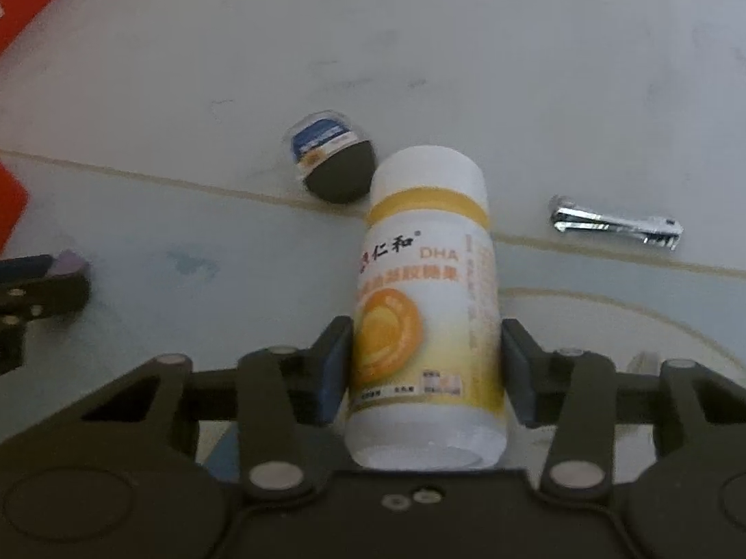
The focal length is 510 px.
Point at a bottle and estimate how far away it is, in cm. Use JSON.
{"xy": [426, 396], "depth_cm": 10.9}
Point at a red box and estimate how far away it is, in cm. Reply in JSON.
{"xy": [0, 198], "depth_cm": 23.4}
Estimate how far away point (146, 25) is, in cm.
36.5
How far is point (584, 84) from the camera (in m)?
0.255
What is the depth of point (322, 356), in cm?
10.6
